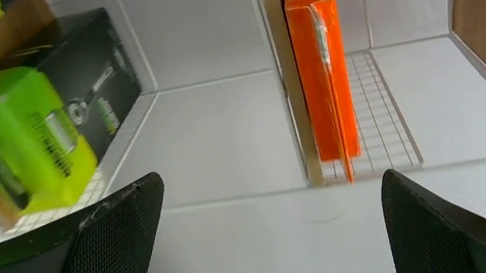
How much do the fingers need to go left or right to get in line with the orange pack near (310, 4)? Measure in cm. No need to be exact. Close to 2 cm right.
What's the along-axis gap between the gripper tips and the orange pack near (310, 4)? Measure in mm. Looks like 88 mm.
